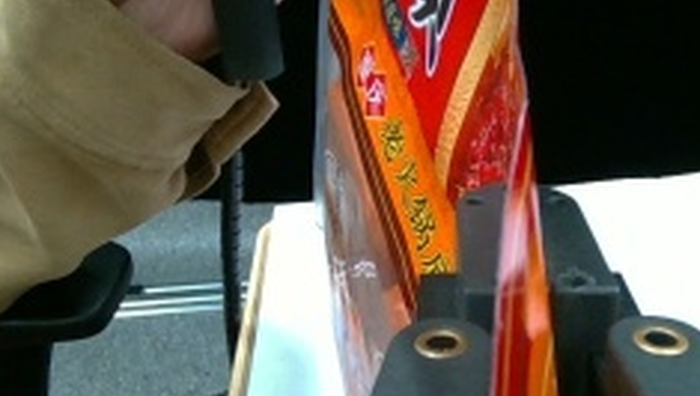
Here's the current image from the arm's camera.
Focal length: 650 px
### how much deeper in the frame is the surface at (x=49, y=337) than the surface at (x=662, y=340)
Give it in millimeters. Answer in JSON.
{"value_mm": 371}

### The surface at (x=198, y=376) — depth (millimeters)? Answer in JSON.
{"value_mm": 1281}

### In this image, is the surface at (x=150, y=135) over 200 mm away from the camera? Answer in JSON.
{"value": true}

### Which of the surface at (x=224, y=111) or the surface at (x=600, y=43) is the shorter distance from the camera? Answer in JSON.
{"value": "surface at (x=224, y=111)"}

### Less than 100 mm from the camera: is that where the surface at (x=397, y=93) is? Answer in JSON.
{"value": false}

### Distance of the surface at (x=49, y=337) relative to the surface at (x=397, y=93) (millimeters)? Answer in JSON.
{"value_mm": 366}

